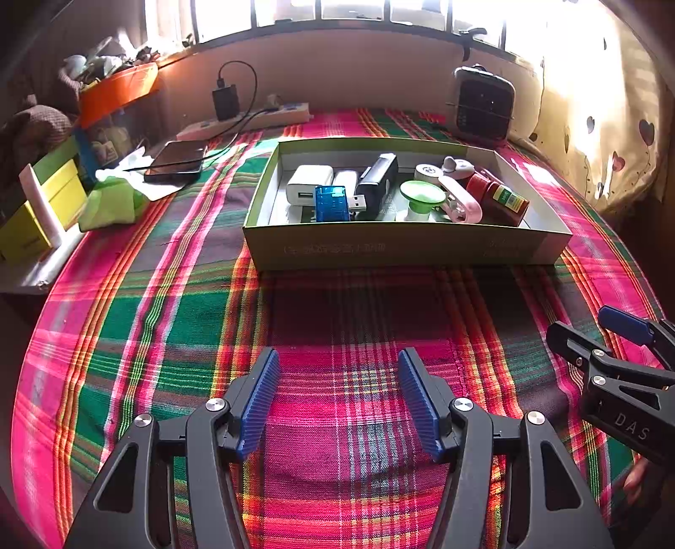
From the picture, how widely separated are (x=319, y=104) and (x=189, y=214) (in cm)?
42.3

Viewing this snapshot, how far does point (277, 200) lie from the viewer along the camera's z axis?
21.3cm

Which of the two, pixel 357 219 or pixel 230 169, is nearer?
pixel 357 219

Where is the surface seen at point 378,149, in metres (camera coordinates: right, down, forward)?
(0.042, -0.139, 0.235)

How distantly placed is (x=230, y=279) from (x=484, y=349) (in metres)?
0.16

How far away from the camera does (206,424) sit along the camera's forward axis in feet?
0.21

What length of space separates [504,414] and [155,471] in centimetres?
14.7

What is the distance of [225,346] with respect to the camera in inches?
5.17

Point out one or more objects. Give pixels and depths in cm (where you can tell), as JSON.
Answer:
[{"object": "black adapter", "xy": [225, 101], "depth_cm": 35.2}, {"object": "orange bin", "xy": [118, 93]}, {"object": "blue USB stick", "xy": [333, 204], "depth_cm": 16.5}, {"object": "phone", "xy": [177, 160], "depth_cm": 26.8}, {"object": "shallow green cardboard box", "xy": [404, 249], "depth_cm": 15.1}, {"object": "red bottle", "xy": [498, 196], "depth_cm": 17.7}]

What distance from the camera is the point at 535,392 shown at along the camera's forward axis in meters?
0.10

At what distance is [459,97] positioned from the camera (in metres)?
0.30

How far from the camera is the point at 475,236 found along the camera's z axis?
5.61 inches

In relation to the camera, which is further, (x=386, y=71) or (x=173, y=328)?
(x=386, y=71)

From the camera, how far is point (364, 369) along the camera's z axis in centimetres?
12.3

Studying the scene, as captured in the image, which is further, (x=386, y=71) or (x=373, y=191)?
(x=386, y=71)

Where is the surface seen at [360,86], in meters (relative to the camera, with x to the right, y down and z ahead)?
(0.049, -0.428, 0.433)

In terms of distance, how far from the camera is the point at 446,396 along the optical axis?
0.252 ft

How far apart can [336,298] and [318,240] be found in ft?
0.11
